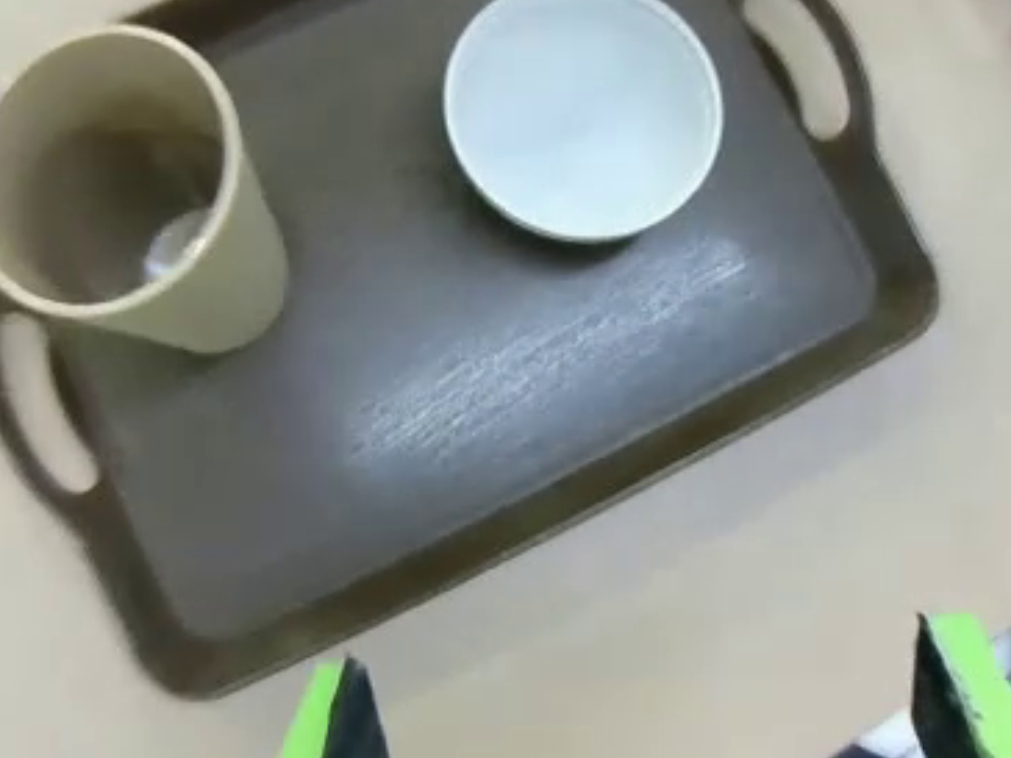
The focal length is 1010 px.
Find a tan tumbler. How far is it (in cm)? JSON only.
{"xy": [120, 181], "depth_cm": 36.8}
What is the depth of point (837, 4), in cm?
48.8
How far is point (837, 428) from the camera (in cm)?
45.3
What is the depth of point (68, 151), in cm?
31.8
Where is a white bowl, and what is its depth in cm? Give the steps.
Position in the image: (579, 109)
Edge pixels: (443, 109), (723, 109)
Size in the image = 723 − 443 = 280 px
Physical size ≈ 11.6 cm
Distance = focal length × physical size / size in the image = 1010 × 11.6 / 280 = 41.8 cm
